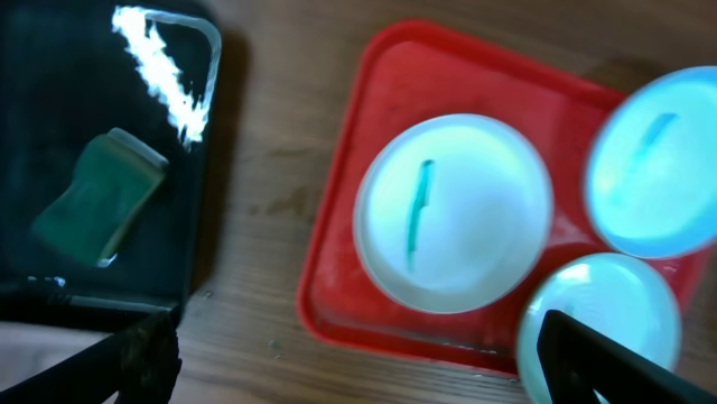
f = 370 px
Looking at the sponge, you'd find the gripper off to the right in this shot.
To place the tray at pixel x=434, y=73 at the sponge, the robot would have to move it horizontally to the left in the image.
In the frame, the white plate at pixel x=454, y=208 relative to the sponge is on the right.
